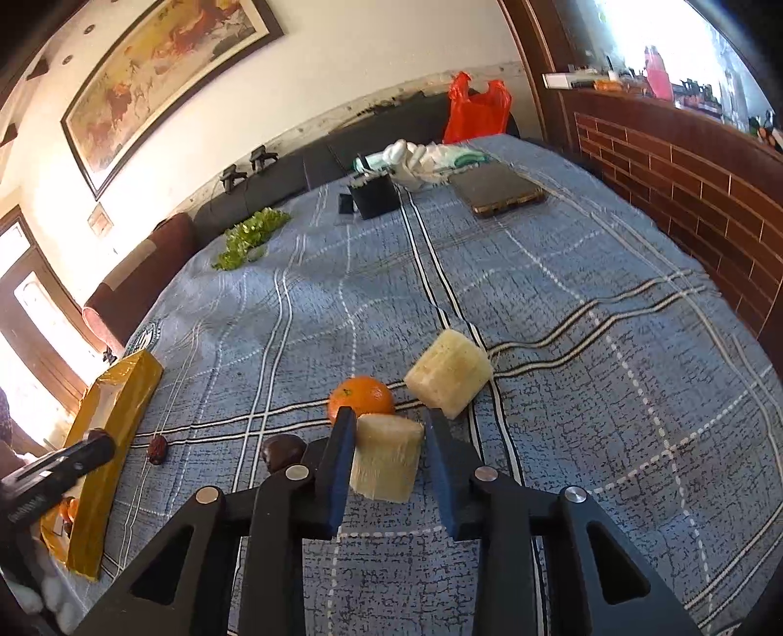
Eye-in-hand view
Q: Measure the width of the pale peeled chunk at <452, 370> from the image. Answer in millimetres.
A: About 35 millimetres.
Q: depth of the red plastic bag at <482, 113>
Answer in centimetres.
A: That's 81.4 centimetres.
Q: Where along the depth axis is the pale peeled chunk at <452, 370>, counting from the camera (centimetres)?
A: About 13.1 centimetres from the camera.
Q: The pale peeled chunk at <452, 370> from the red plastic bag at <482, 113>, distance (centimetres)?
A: They're about 110.9 centimetres apart.
